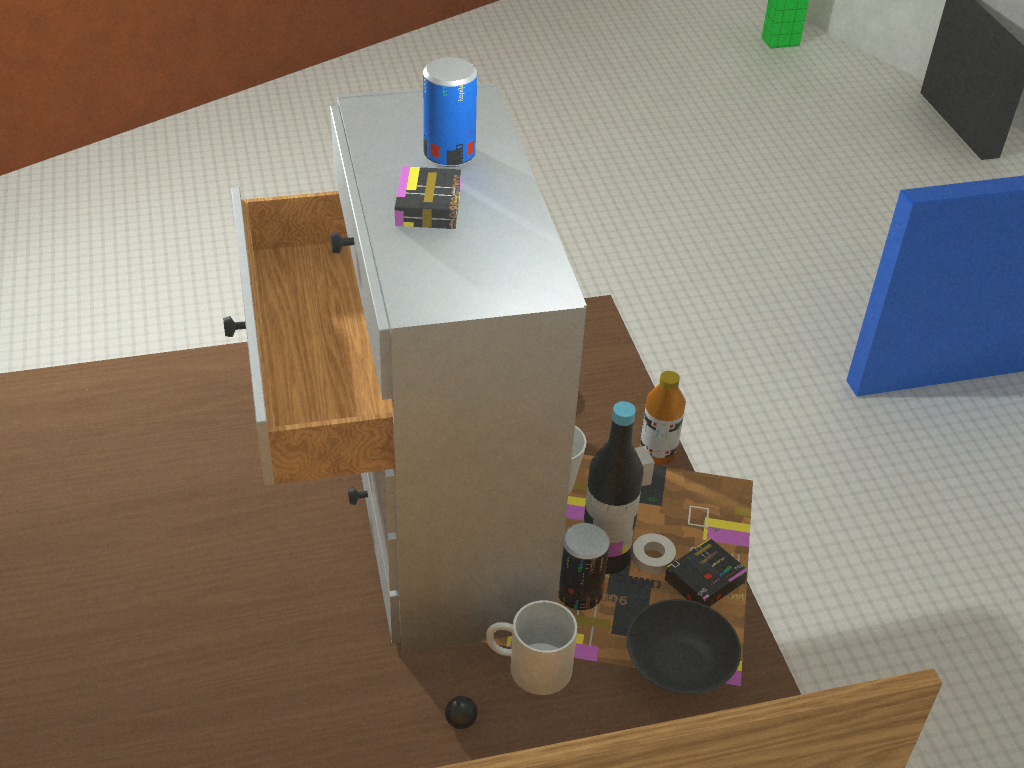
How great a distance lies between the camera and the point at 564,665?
5.756 feet

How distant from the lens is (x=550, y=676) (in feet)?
5.762

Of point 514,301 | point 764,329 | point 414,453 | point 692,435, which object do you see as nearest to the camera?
point 514,301

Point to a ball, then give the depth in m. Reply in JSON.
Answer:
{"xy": [461, 712], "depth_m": 1.713}

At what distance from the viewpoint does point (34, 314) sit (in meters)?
3.280

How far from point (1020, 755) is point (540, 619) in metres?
1.179

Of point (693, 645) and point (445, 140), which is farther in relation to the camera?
point (693, 645)

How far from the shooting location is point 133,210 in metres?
3.618

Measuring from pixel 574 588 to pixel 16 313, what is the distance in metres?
1.998

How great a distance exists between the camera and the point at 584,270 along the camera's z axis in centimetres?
349.6

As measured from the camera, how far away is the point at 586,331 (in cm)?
234.9

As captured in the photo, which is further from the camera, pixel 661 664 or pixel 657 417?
pixel 657 417

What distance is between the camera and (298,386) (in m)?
1.690

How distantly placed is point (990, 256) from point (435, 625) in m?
1.759

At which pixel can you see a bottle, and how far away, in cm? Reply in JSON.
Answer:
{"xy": [616, 488], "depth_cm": 181.6}

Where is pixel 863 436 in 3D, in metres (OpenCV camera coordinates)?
(0.820, 0.122, 3.070)

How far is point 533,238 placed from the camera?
5.110 feet

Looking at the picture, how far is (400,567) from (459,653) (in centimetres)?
20.1

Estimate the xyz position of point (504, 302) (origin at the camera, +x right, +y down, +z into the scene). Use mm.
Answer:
(-8, -91, 1467)
